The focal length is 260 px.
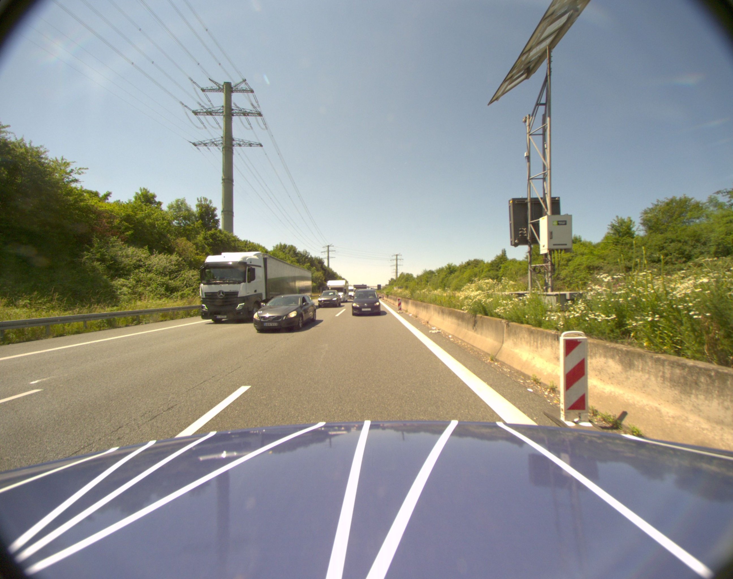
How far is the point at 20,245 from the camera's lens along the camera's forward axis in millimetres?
16646

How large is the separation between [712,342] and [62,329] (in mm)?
18235

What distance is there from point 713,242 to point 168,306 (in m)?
41.3

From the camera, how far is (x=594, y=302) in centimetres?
383

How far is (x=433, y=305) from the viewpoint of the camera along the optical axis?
476 inches

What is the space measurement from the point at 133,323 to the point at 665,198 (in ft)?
164

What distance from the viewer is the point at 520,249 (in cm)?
587

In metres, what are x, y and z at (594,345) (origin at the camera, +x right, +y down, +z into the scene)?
(3.14, 0.74, 3.56)

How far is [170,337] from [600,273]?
3953 centimetres

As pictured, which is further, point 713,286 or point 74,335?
point 74,335

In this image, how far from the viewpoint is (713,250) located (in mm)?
20762

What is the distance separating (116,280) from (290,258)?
4967cm

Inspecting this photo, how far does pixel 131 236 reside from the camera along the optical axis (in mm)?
24310

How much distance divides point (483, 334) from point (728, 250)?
1131 inches

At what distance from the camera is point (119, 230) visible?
23755mm

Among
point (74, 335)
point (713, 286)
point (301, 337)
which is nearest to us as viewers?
point (713, 286)

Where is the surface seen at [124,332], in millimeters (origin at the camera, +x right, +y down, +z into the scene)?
(-11375, 1861, 12032)

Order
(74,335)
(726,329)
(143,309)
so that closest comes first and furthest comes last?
1. (726,329)
2. (74,335)
3. (143,309)

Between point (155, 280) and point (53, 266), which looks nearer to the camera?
point (53, 266)

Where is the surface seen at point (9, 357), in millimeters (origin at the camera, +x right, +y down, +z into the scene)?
(-10419, 1884, 7480)

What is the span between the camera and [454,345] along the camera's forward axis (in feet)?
24.2

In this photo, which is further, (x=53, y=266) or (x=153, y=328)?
(x=53, y=266)

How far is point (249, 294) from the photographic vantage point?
13.8 m
